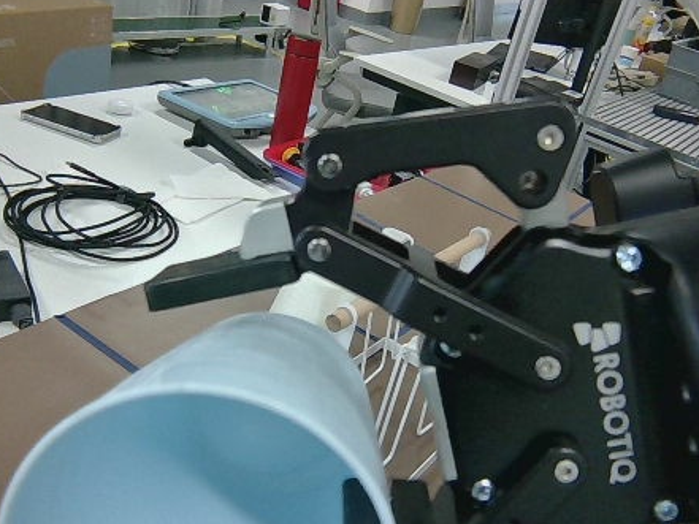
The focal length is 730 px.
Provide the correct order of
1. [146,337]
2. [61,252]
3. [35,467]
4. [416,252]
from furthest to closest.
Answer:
[61,252] > [146,337] > [416,252] > [35,467]

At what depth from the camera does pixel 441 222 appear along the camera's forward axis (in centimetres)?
113.2

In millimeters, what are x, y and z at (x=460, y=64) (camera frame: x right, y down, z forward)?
(319, -570, 2120)

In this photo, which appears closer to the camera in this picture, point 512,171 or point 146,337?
point 512,171

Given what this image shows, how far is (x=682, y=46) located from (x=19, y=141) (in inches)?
76.66

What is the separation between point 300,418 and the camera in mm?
138

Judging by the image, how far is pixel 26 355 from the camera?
664 mm

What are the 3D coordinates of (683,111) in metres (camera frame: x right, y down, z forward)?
(0.942, -0.425, 2.086)

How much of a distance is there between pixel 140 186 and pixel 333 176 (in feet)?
3.502

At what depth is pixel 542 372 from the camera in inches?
6.47

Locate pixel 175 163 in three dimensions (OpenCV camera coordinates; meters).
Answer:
(-0.303, -0.171, 1.274)

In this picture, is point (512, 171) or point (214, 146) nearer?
point (512, 171)

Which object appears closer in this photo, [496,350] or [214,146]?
[496,350]

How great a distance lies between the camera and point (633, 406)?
17.0 centimetres

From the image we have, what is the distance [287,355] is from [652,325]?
0.083m

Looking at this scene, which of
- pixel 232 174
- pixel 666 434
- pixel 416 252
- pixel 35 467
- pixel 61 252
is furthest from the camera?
pixel 232 174

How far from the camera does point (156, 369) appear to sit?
0.158 metres

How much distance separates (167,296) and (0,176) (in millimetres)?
1054

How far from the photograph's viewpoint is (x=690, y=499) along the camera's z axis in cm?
16.6

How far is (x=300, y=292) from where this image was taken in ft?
1.900

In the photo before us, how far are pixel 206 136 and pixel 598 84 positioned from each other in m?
1.043

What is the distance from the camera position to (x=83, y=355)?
0.682 metres
